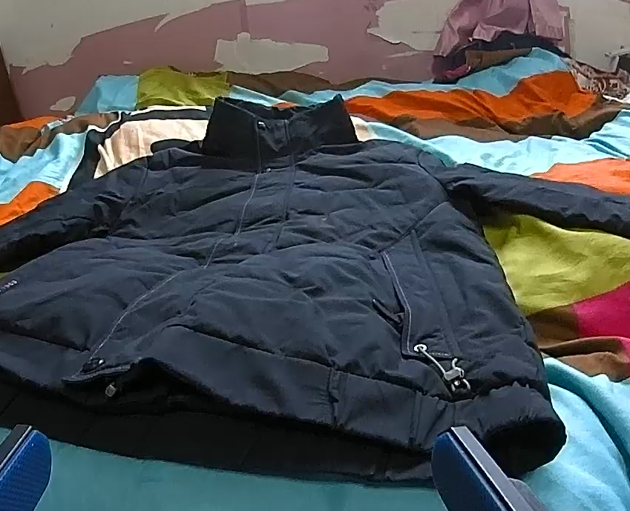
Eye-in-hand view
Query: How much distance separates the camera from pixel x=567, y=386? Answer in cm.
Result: 25.1
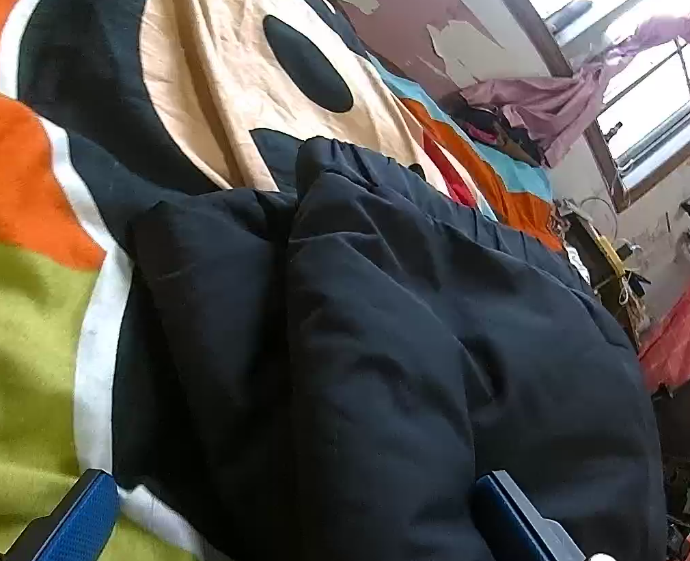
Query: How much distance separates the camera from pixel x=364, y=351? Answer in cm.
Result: 10.7
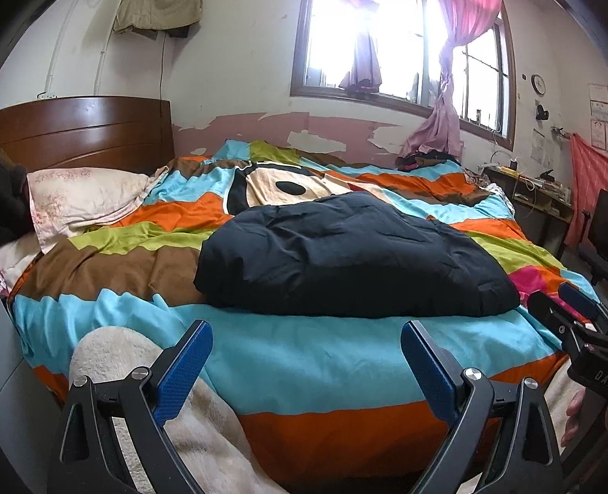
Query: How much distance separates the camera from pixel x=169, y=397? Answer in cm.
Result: 6.3
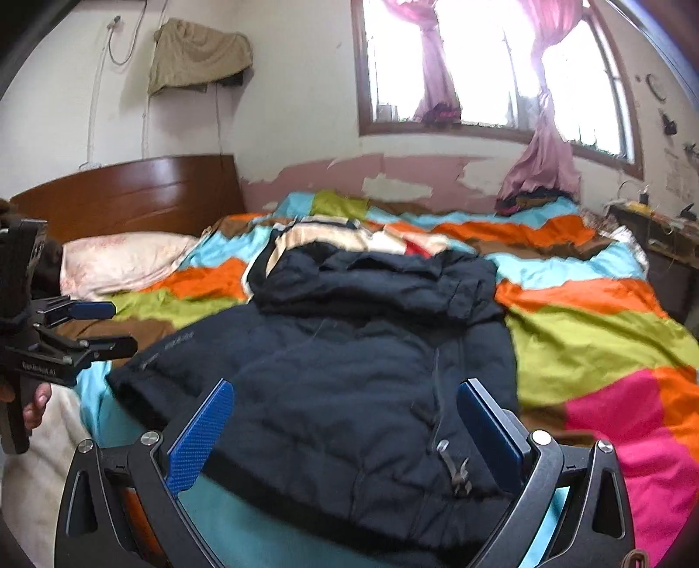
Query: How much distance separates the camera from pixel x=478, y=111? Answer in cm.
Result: 101.2
